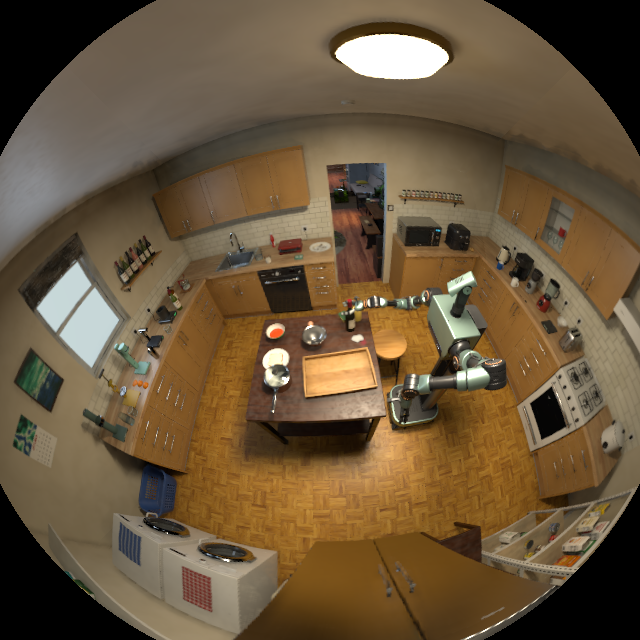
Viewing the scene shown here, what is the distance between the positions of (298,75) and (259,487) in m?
2.973

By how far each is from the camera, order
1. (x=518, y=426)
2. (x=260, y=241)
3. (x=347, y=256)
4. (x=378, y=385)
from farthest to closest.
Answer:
1. (x=347, y=256)
2. (x=260, y=241)
3. (x=518, y=426)
4. (x=378, y=385)

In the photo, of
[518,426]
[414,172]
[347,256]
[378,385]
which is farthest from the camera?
[347,256]

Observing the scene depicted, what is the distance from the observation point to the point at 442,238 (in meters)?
2.616

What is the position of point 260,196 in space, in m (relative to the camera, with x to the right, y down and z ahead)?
(-0.684, -1.420, 2.149)

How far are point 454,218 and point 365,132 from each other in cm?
176.5

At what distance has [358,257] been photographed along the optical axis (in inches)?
161.62

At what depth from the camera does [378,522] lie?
1.268 meters

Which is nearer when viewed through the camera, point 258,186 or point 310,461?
point 310,461

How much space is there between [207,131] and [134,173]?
45.54 inches

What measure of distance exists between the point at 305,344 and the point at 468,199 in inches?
119.93

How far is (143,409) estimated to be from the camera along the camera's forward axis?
1.322 metres

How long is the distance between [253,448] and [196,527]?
3.970ft

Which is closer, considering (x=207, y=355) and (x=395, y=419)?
(x=395, y=419)

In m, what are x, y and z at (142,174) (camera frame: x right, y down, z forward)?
(-2.359, -1.933, 1.711)

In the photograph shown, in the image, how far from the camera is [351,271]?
379.2 cm

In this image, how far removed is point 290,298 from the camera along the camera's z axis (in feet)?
9.593

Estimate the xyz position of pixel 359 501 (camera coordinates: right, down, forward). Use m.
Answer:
(0.355, 1.632, 1.445)

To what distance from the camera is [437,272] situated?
258.1cm

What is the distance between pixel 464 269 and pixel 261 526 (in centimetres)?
388.0

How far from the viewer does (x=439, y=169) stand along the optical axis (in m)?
2.047

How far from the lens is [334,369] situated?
144.3 centimetres
